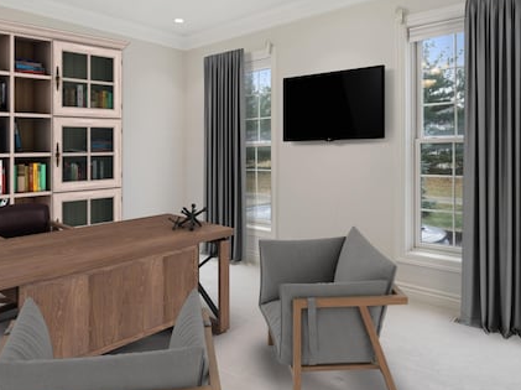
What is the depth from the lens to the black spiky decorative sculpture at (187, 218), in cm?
297.6
